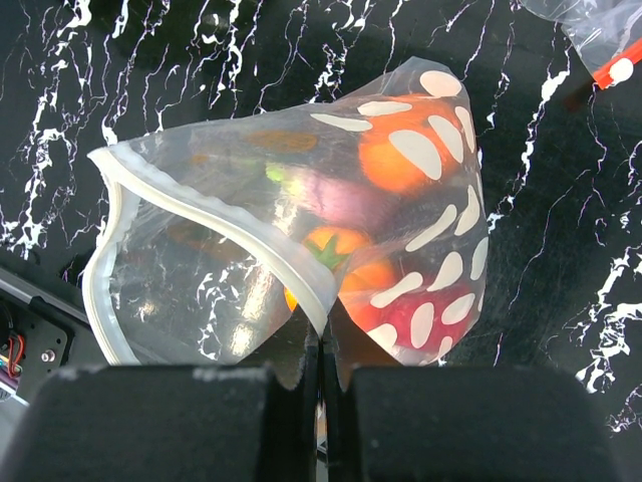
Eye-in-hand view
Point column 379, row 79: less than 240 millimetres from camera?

no

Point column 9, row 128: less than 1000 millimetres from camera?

yes

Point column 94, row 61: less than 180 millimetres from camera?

no

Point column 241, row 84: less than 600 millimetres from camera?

yes

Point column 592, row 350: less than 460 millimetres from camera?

yes

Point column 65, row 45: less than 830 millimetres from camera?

yes

